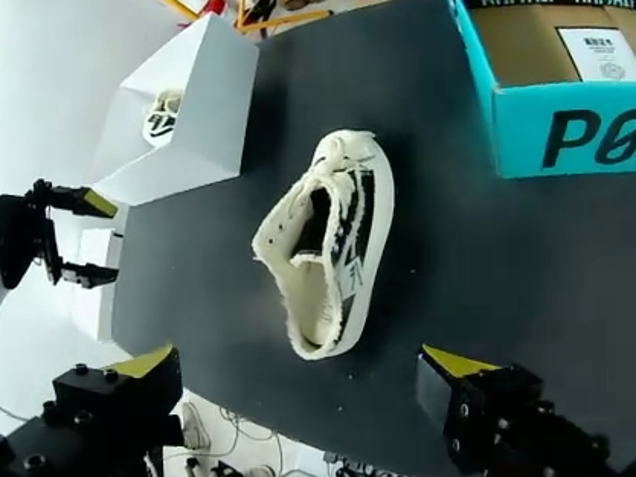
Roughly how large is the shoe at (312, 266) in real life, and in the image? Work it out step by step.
Physical span ≈ 24.2 cm
Edges: (292, 346), (347, 132)
Apparent span = √((347 − 292)² + (346 − 132)²) = 221 px
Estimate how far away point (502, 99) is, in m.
0.168
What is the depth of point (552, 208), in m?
0.250
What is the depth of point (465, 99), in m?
0.322
